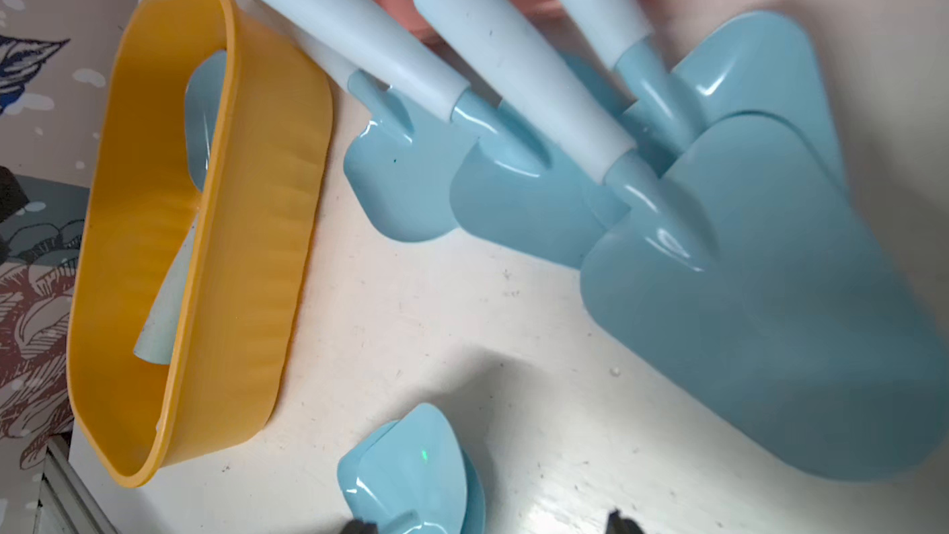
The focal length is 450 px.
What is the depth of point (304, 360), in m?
0.262
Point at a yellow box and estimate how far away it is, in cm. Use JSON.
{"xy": [235, 364], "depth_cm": 23.5}
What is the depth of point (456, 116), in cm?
17.5
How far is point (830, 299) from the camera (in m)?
0.113
